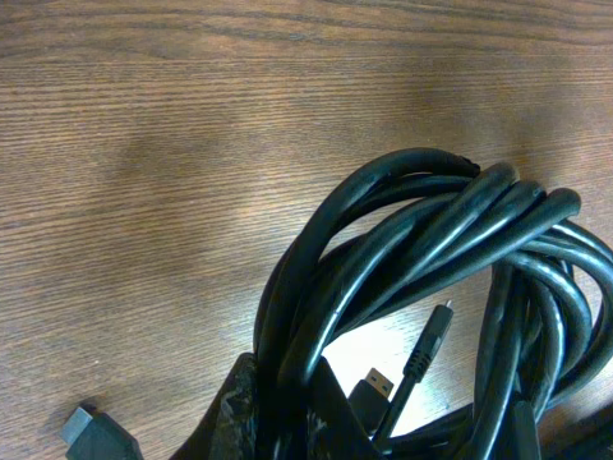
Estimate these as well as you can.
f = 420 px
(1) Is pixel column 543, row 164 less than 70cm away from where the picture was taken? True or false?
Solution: True
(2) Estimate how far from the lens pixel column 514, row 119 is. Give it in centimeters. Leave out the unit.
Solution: 28.5
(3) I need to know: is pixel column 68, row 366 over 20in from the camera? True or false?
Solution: False
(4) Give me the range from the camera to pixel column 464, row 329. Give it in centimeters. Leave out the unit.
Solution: 28.6
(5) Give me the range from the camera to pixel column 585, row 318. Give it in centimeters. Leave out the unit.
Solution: 11.8
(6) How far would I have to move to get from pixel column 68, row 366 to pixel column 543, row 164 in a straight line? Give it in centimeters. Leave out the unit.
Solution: 32.2
